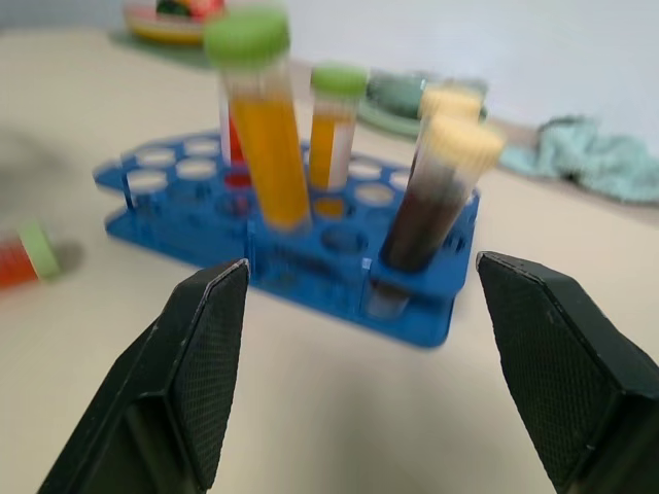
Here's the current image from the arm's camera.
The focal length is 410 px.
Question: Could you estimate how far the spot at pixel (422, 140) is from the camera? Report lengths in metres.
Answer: I'd say 0.182 metres.

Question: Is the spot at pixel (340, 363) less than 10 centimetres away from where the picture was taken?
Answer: no

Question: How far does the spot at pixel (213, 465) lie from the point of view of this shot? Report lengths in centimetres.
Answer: About 7.2 centimetres from the camera.

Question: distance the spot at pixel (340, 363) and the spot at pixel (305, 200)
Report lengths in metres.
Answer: ~0.089 metres

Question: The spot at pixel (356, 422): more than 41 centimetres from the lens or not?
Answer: no

